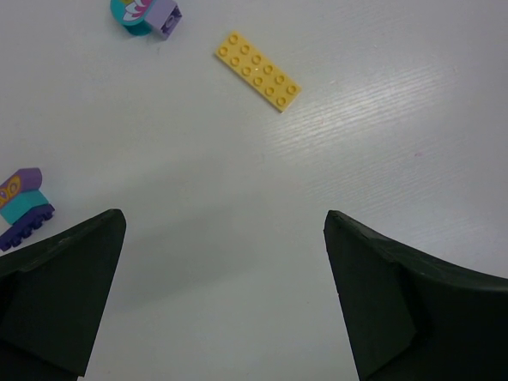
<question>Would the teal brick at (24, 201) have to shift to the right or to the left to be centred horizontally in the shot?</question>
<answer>Right</answer>
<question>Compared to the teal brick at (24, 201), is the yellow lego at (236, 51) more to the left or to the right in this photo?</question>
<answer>Right</answer>
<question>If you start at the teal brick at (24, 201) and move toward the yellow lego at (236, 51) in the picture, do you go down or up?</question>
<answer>Up</answer>
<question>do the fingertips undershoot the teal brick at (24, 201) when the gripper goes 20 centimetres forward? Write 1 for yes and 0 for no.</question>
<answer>0</answer>
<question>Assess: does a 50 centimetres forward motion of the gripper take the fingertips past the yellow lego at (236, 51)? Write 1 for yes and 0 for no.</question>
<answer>1</answer>
